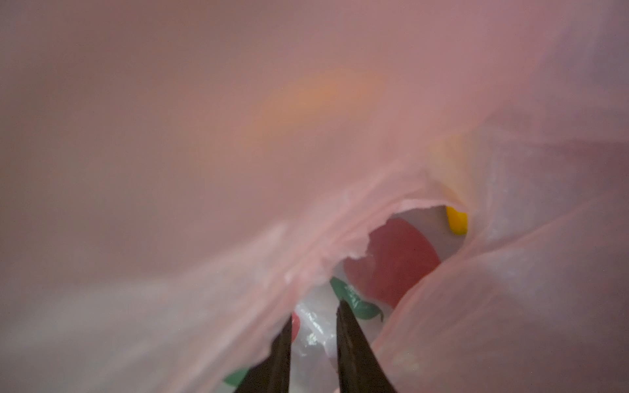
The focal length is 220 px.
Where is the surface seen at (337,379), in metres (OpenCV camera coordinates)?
(0.016, 0.101, 0.128)

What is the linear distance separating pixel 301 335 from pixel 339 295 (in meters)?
0.033

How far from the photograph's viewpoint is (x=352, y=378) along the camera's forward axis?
6.3cm

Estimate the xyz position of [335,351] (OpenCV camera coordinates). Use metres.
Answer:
(0.015, 0.088, 0.132)

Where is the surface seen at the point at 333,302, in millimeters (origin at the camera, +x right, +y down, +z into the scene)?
(15, 63, 136)

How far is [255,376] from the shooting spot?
0.060 m

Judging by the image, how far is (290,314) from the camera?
141 millimetres

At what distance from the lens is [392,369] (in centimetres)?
11.6

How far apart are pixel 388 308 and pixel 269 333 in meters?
0.074

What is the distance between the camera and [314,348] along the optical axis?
0.443 ft

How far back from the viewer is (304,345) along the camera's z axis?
13.6 centimetres

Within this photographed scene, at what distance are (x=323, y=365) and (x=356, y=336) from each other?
7.8 centimetres

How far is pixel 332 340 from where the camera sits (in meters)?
0.133

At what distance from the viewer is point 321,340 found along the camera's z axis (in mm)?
134

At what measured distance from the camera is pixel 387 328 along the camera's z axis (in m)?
0.126
